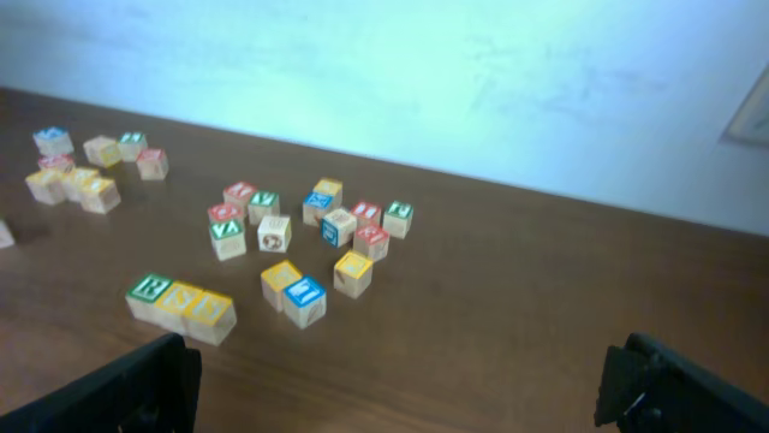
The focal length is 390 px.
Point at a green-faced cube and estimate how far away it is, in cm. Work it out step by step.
Position in the image: (397, 224)
Edges: (393, 235), (402, 202)
Span in pixels = √((402 − 393)² + (235 − 202)²) = 34 px
Physical span ≈ 4.3 cm
Depth = focal length × physical span / span in pixels = 390 × 4.3 / 34 = 49.3 cm
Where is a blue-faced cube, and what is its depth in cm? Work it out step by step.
Position in the image: (303, 294)
Edges: (286, 314), (323, 289)
Span in pixels = √((323 − 286)² + (314 − 289)²) = 45 px
Physical span ≈ 4.2 cm
Depth = focal length × physical span / span in pixels = 390 × 4.2 / 45 = 36.4 cm
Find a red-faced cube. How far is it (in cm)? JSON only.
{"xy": [367, 212], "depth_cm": 48.0}
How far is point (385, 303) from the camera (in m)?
0.41
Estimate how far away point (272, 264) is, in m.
0.44
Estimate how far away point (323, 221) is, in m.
0.46
